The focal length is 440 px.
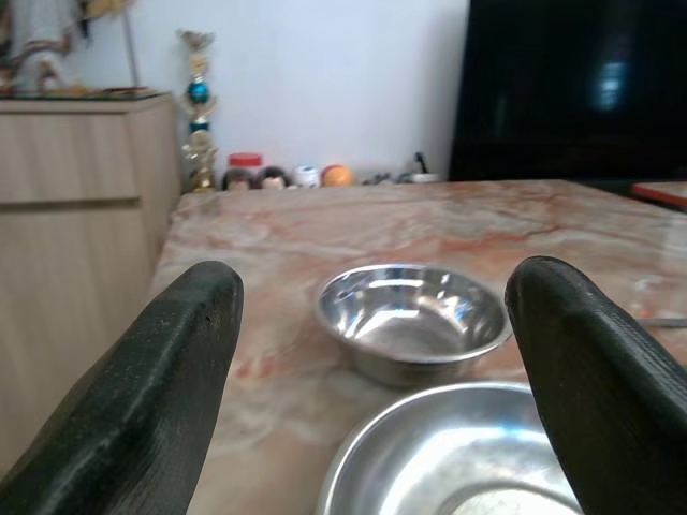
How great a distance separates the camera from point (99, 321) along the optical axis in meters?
0.867

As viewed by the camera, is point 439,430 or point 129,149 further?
point 129,149

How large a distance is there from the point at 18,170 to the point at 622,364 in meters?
0.910

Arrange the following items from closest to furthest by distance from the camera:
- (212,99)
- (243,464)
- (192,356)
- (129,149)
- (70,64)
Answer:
1. (192,356)
2. (243,464)
3. (129,149)
4. (70,64)
5. (212,99)

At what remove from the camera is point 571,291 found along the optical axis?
0.264ft

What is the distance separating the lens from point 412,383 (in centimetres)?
29.6

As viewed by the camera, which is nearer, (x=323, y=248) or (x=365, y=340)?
(x=365, y=340)

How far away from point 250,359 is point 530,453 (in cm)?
20.3

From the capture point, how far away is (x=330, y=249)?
553 mm

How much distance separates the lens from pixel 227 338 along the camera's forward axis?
9.0 cm

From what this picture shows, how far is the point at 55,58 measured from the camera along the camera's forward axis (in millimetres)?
901

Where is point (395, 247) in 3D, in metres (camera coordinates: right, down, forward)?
(0.059, -0.016, 0.562)

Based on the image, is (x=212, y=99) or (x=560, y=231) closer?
(x=560, y=231)

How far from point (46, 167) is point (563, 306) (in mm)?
877

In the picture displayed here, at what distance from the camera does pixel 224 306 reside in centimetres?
8.6

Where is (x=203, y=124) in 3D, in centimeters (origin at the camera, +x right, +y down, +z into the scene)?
(-42.0, -38.7, 123.9)

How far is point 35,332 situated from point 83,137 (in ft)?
1.324

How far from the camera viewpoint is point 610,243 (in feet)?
1.979

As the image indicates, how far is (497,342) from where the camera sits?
280 mm

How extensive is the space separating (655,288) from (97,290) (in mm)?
906

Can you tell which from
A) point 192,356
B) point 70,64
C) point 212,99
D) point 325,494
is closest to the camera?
point 192,356

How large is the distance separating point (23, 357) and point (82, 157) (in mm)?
436

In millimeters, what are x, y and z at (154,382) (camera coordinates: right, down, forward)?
(-28, 18, 62)
